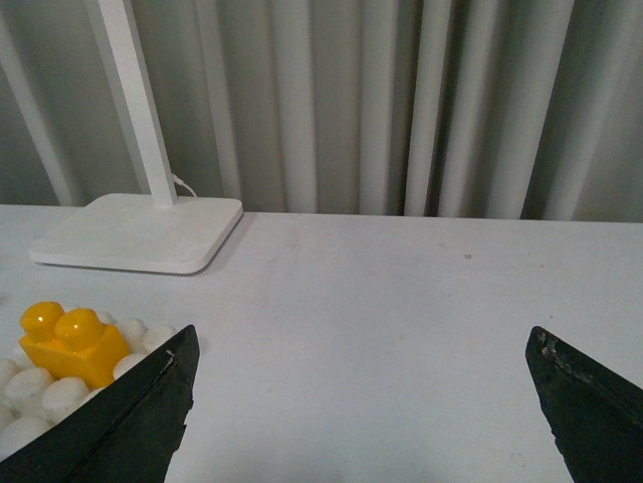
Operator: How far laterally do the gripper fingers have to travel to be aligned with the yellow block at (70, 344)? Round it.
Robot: 7 inches left
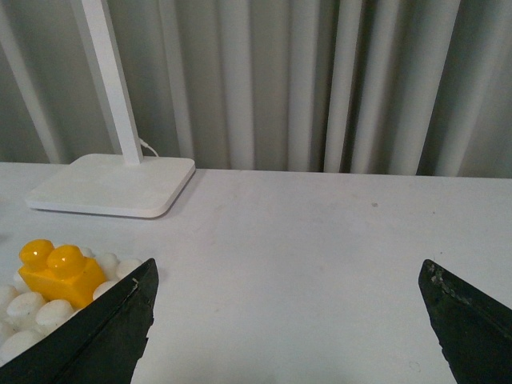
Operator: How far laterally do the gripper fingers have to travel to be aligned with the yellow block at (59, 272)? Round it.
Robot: 6 inches left
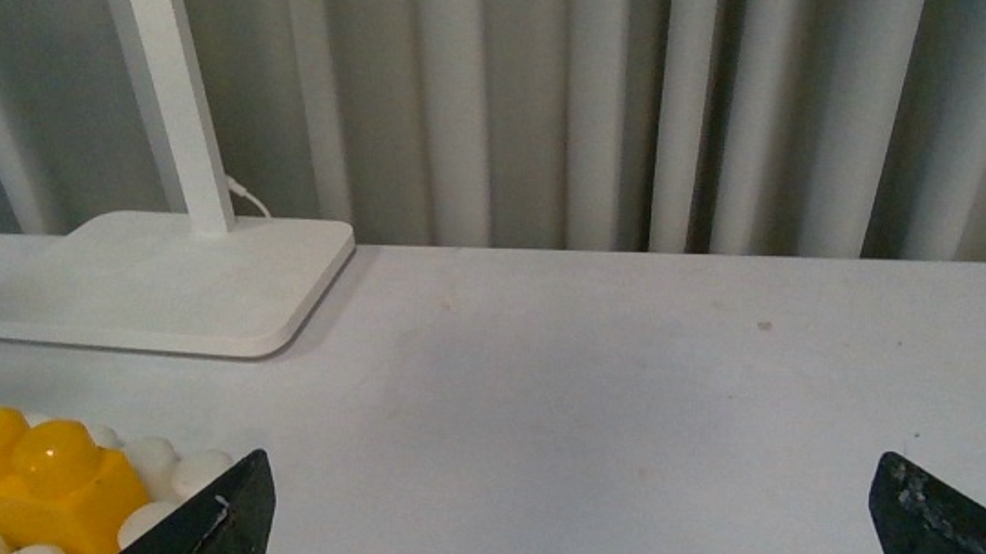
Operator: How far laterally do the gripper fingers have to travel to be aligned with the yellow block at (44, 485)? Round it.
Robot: 6 inches left
